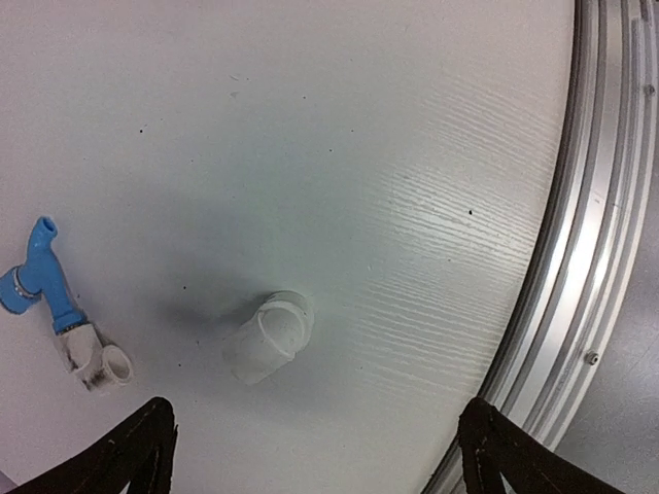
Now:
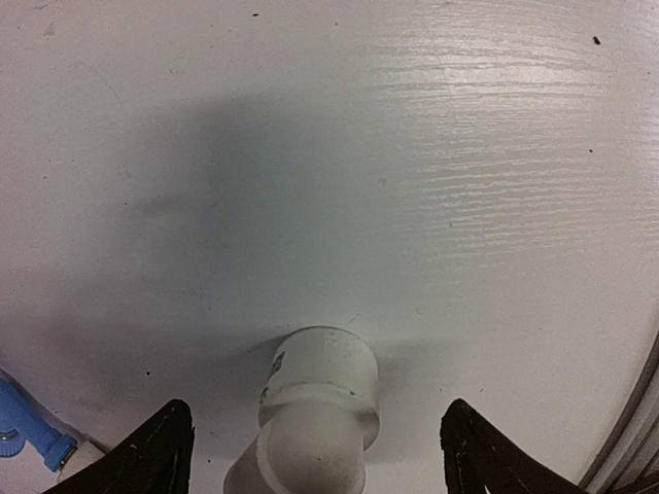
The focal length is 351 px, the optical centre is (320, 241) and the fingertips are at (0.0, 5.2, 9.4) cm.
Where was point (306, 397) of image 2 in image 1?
[284, 307]
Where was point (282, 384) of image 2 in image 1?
[274, 300]
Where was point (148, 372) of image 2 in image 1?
[185, 287]
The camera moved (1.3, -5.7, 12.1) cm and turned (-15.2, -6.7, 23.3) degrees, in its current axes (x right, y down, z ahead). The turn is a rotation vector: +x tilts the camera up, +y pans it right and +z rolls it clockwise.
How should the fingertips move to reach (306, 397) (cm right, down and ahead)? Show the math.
In image 1: (284, 307)
Lens distortion: small
Without the rotation = (284, 307) rotated by (15.2, 6.7, -23.3) degrees = (334, 216)
Disparity in y = 216 - 397 = -181 px
Pixels from centre = 216 - 241 = -25 px
Depth = (focal length * move down - pixels from centre * move ahead) / disparity = (351 * (-5.7) - (-25) * 12.1) / (-181) = (-2000.7 - (-302.5)) / (-181) = -1698.2 / (-181) = 9.4 cm
Right of the camera ~ -0.4 cm
Down from the camera ~ 4.5 cm
Offset = (right, down, depth) - fingertips = (-0.4, 4.5, 9.4) - (0.0, 5.2, 9.4) = (-0.4, -0.7, 0.0) cm
If I closed now, would that point be between the fingertips? yes
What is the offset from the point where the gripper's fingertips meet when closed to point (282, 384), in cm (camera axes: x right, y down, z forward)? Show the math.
In image 1: (274, 300)
Lens distortion: small
Without the rotation = (274, 300) rotated by (15.2, 6.7, -23.3) degrees = (323, 213)
Disparity in y = 213 - 384 = -171 px
Pixels from centre = 213 - 241 = -28 px
Depth = (focal length * move down - pixels from centre * move ahead) / disparity = (351 * (-5.7) - (-28) * 12.1) / (-171) = (-2000.7 - (-338.8)) / (-171) = -1661.9 / (-171) = 9.7 cm
Right of the camera ~ -1.1 cm
Down from the camera ~ 4.2 cm
Offset = (right, down, depth) - fingertips = (-1.1, 4.2, 9.7) - (0.0, 5.2, 9.4) = (-1.1, -1.0, 0.3) cm
If I closed now, would that point be between the fingertips? maybe
